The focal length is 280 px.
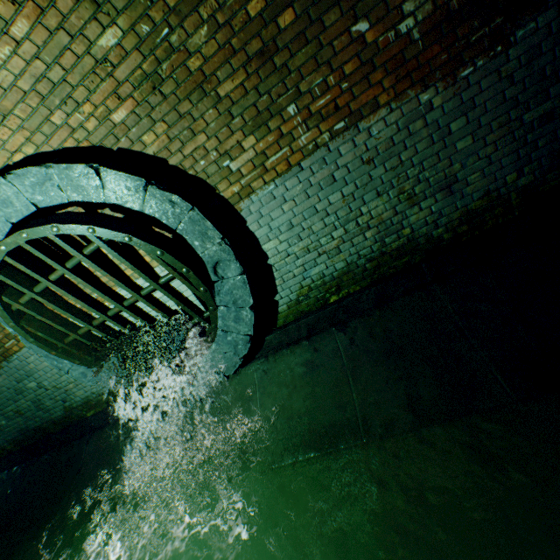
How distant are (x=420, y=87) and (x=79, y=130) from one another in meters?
3.10

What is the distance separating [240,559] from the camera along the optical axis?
2.48 m

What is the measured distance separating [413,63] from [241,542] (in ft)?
14.8

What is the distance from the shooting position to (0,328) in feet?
13.8

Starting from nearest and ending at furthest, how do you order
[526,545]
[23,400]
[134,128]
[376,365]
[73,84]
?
[526,545] < [73,84] < [134,128] < [376,365] < [23,400]

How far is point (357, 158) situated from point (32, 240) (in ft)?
11.0

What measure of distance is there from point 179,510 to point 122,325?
2.29 metres

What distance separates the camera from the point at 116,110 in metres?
2.51

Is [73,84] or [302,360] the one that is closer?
[73,84]

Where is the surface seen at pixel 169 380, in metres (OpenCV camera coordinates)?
(-1.62, 1.47, 4.10)

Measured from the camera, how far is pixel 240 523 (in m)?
2.74

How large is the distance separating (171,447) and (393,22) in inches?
210

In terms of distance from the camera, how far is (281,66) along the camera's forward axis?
2402mm

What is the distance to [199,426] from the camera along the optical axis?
3910mm

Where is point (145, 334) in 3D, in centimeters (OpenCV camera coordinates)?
(-185, 75, 385)

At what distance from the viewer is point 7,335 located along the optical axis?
14.1 feet

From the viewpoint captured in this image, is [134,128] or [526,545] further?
[134,128]

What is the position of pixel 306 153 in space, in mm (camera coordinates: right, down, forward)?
(265, -1254, 2777)

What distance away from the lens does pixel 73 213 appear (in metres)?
2.76

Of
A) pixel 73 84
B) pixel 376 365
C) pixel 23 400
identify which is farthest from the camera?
pixel 23 400

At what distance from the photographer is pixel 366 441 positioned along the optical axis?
2562mm

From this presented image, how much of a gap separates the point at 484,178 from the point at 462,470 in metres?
2.62

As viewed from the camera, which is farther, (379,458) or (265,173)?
(265,173)
